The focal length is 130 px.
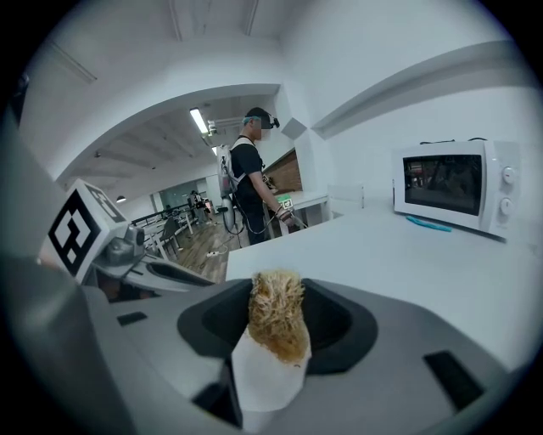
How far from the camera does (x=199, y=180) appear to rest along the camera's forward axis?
470.6cm

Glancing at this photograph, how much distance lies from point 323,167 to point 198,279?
4.887ft

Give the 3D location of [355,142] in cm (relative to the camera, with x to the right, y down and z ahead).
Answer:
(69.1, -63.8, 91.3)

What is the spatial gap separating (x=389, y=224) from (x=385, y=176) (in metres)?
0.656

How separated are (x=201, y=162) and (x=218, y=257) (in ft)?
14.345

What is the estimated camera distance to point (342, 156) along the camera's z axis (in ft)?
3.644

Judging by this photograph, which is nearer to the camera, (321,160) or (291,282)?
(291,282)

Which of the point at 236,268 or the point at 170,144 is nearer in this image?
the point at 236,268

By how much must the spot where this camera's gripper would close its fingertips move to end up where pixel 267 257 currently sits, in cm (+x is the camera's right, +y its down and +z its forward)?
(-1.5, 6.4, 24.8)

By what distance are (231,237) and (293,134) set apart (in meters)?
2.322

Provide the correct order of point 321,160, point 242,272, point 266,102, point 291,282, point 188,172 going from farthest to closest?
point 188,172, point 266,102, point 321,160, point 242,272, point 291,282

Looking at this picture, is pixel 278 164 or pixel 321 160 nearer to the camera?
pixel 321 160

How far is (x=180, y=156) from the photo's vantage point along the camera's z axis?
13.848 feet

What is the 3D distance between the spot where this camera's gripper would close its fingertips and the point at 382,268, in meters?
0.247

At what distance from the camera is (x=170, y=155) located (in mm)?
4036

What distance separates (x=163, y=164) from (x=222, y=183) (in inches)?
210.39

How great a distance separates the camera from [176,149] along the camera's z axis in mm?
3933

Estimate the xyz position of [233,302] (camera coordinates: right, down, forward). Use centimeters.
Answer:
(-2.9, 6.1, 7.7)

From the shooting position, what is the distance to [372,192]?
896 mm

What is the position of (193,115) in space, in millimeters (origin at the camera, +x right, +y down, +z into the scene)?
(-1780, -2163, 2062)

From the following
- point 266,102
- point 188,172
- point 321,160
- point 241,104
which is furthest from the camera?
point 188,172

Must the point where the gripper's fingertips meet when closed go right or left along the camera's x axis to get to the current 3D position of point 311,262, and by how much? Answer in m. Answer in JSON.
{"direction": "right", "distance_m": 0.094}

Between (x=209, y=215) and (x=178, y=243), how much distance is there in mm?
2374

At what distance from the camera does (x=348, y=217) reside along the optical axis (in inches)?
19.72

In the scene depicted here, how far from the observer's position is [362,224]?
0.406 metres

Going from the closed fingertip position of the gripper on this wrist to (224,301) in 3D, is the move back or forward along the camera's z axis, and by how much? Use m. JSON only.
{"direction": "back", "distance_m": 0.038}

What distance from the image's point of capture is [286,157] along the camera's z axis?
7.711 feet
